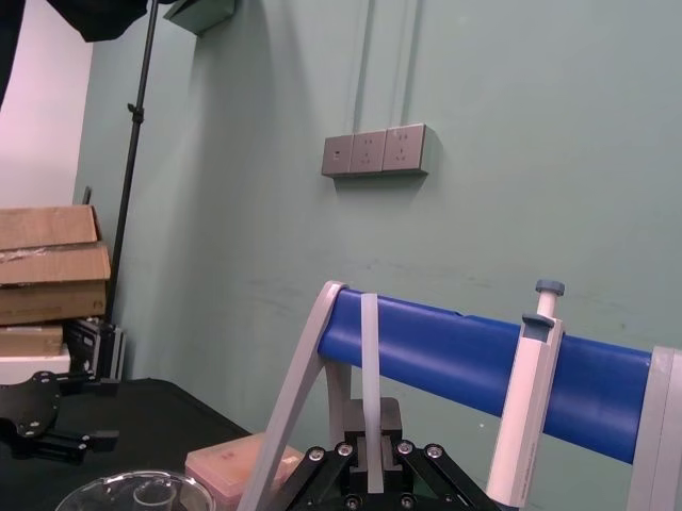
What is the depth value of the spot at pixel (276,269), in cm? About 109.1 cm.
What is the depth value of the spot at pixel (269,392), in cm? About 107.2 cm.
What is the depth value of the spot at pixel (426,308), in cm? About 35.9 cm.
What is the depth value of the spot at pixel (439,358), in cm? About 33.3 cm.
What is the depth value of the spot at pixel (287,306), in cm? About 105.1 cm.
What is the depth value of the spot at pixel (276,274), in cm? About 109.0 cm.
